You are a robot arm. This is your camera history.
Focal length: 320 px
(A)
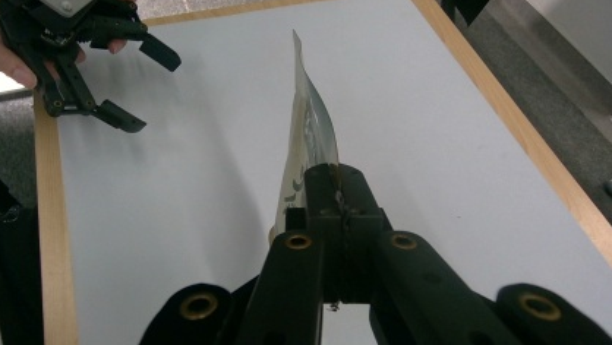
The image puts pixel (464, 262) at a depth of 323 mm.
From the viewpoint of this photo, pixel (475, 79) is 460 mm away.
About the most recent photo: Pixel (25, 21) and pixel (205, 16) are 217 mm apart.
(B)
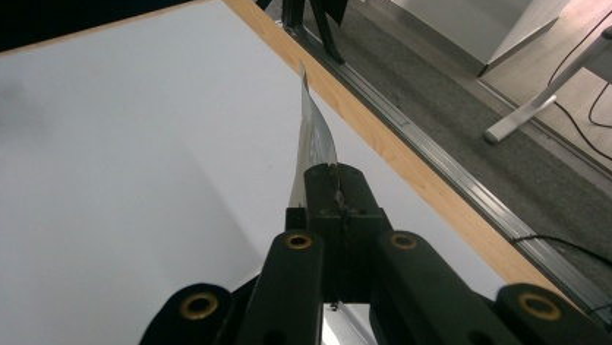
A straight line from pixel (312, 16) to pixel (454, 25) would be 701 mm long.
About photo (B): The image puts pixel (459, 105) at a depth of 1413 mm.
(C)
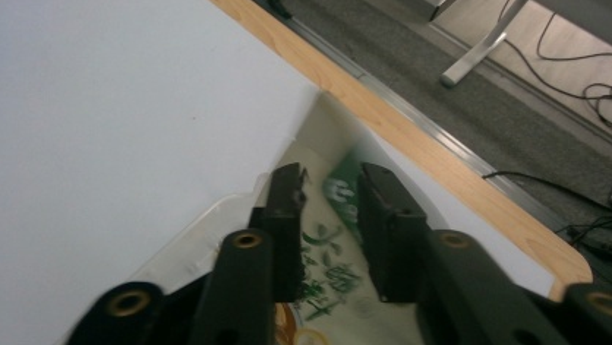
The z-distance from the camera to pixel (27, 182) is 270 mm.
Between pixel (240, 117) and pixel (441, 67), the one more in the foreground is pixel (240, 117).
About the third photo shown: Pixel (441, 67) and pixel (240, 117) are 1261 mm apart.
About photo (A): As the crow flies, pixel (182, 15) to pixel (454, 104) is 377 mm.
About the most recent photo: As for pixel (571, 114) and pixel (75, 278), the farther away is pixel (571, 114).
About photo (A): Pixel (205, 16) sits 426 mm from the camera.
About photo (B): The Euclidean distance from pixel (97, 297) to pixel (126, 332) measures 46 mm.
